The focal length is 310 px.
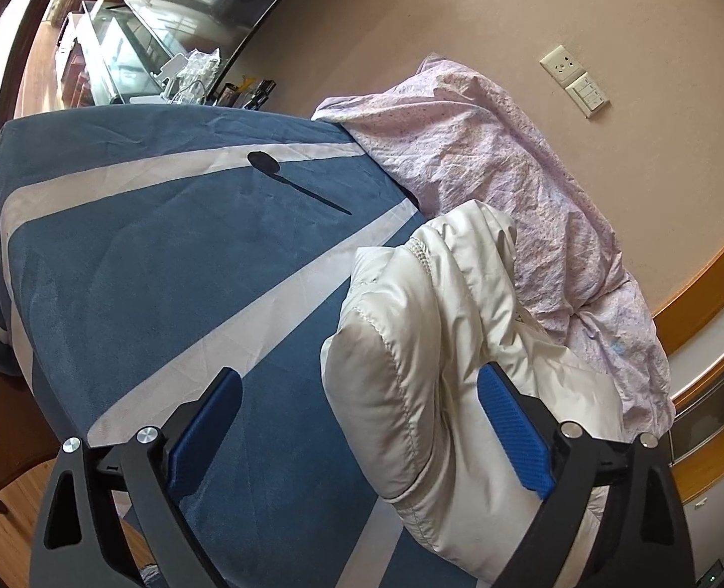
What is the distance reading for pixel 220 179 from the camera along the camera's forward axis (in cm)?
20.4

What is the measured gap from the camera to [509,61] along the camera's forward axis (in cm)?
49.1

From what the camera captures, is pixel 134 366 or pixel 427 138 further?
pixel 427 138

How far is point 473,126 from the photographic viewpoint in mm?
468

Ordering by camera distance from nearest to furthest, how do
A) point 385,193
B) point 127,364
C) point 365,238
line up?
point 127,364 < point 365,238 < point 385,193

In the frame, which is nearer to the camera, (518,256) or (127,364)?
(127,364)

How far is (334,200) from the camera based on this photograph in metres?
0.312

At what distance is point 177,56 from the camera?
481 millimetres

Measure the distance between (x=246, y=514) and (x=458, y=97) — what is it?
63.3 centimetres

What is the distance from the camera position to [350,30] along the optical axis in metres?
0.587

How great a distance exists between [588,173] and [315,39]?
0.781 meters

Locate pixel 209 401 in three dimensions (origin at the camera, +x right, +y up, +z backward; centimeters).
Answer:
(-4.7, -3.4, -8.4)

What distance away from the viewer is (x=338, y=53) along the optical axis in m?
0.626

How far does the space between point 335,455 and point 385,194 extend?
37.0 centimetres

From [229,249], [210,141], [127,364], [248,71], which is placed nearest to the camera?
[127,364]

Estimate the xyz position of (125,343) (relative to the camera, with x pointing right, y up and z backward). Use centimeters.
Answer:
(-10.3, -2.3, -10.5)

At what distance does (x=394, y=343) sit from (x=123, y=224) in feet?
0.499

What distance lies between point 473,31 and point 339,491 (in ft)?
2.755

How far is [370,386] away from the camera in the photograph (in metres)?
0.101

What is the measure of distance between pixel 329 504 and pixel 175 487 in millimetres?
103

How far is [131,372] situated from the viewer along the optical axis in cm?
10.1

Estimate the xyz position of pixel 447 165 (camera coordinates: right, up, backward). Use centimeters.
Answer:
(13.9, 20.7, -45.8)

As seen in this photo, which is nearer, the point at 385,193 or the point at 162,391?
the point at 162,391
